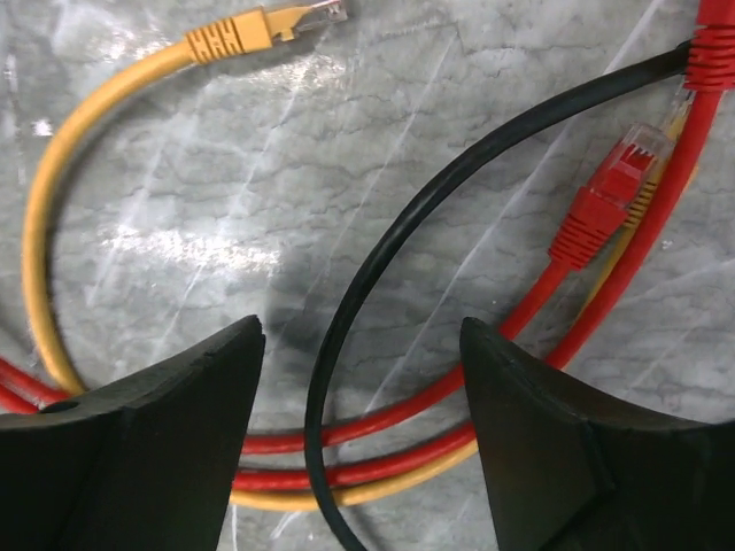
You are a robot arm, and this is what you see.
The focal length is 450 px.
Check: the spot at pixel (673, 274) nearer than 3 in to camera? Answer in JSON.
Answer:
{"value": false}
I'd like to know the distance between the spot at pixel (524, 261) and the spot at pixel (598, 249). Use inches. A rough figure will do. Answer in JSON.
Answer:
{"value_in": 1}
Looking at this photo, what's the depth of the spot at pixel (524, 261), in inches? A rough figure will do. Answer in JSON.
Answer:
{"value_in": 6}
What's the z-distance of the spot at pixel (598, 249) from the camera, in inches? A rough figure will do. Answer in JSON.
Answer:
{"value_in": 6}
